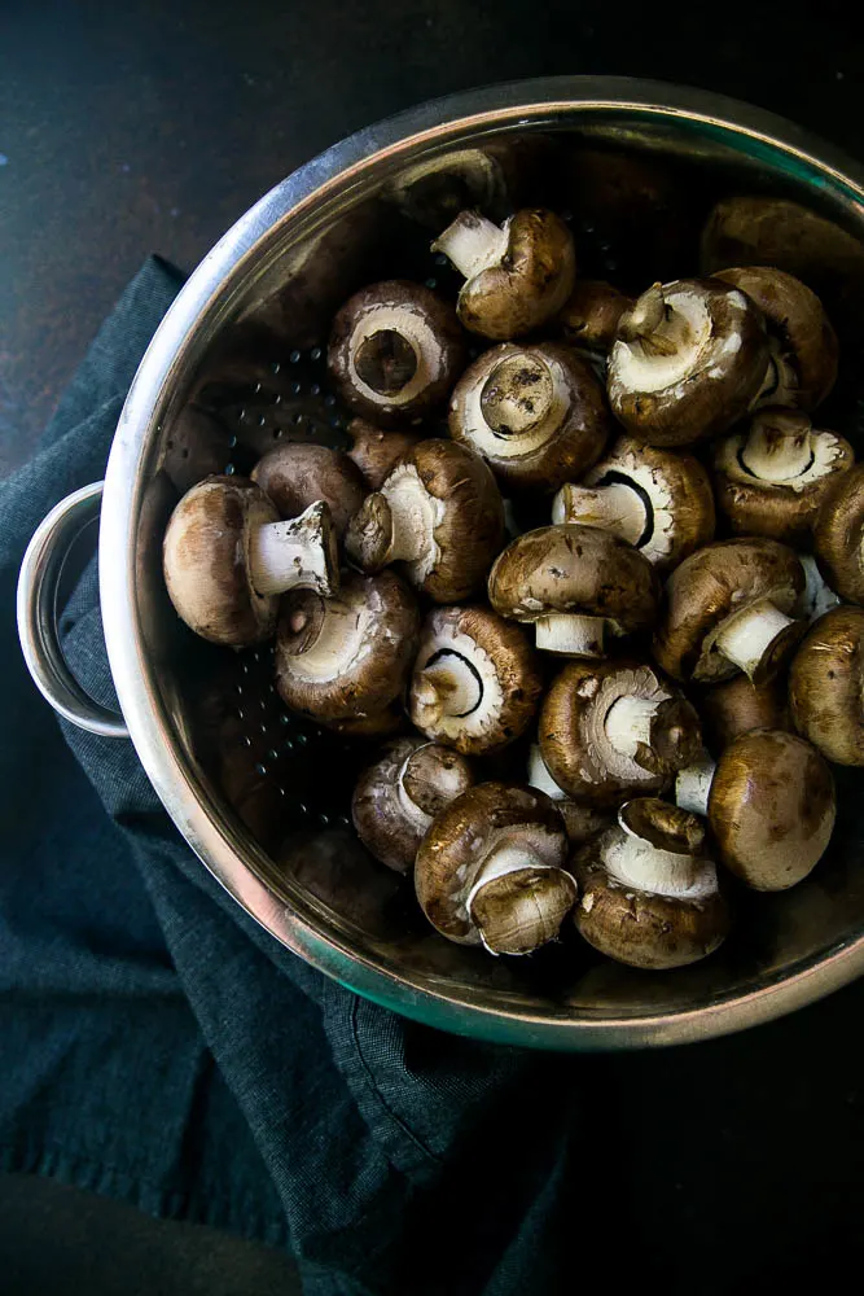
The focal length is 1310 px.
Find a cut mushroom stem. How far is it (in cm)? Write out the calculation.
Pixel: (520, 898)
Opposite edges: (501, 953), (539, 843)
Span in the image = √((539 − 501)² + (953 − 843)²) = 116 px
Real span ≈ 3.2 cm
Distance = focal length × real span ÷ span in the image = 1310 × 3.2 ÷ 116 = 36.1 cm
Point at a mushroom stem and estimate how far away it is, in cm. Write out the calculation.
Pixel: (658, 862)
Opposite edges: (608, 841), (716, 887)
Span in the image = √((716 − 608)² + (887 − 841)²) = 117 px
Real span ≈ 3.3 cm
Distance = focal length × real span ÷ span in the image = 1310 × 3.3 ÷ 117 = 36.9 cm
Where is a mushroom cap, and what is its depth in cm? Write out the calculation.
Pixel: (574, 577)
Opposite edges: (492, 568), (657, 587)
Span in the image = √((657 − 492)² + (587 − 568)²) = 166 px
Real span ≈ 4.5 cm
Distance = focal length × real span ÷ span in the image = 1310 × 4.5 ÷ 166 = 35.5 cm
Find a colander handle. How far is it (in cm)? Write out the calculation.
Pixel: (44, 614)
Opposite edges: (52, 508), (73, 723)
Span in the image = √((73 − 52)² + (723 − 508)²) = 216 px
Real span ≈ 6.7 cm
Distance = focal length × real span ÷ span in the image = 1310 × 6.7 ÷ 216 = 40.6 cm
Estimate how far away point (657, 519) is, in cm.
39.1
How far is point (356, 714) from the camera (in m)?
0.40
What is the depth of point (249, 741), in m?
0.40
